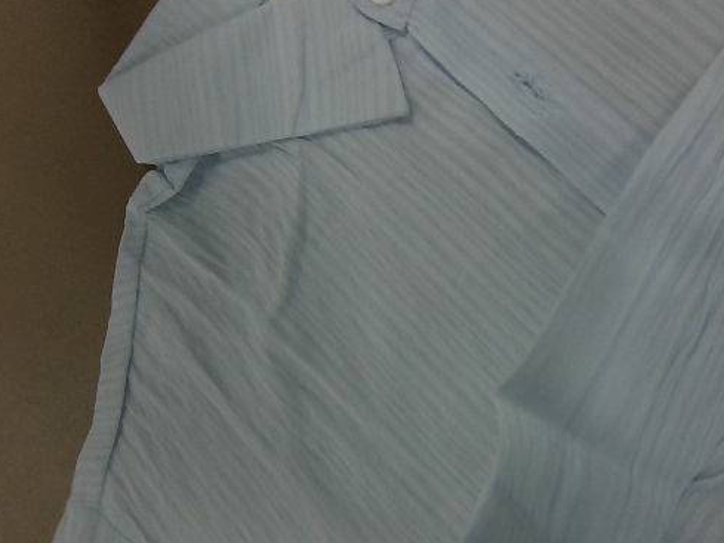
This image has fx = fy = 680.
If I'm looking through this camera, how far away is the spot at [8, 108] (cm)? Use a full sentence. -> From where the picture was taken, the spot at [8, 108] is about 32.7 cm away.
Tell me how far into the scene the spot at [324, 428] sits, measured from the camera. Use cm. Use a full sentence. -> The distance between the lens and the spot at [324, 428] is 26.4 cm.
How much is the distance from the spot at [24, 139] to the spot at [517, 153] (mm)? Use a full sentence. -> The spot at [517, 153] lies at a distance from the spot at [24, 139] of about 227 mm.
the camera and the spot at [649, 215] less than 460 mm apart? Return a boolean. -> true
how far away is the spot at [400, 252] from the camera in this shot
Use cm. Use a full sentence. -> In this image, the depth of the spot at [400, 252] is roughly 25.1 cm.
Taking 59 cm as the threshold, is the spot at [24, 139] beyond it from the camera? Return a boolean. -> false
